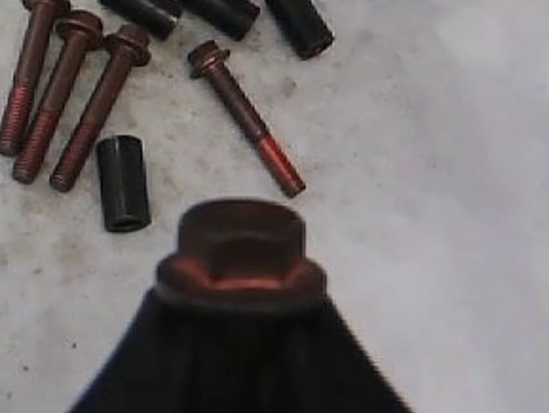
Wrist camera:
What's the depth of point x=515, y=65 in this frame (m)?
0.472 meters
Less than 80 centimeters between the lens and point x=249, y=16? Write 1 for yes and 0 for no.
1
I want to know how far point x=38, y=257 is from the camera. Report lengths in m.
0.341 meters
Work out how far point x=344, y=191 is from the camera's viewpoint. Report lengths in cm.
40.5 centimeters
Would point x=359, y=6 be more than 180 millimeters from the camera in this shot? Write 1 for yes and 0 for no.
1
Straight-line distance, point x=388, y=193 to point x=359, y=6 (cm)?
9.6 centimeters
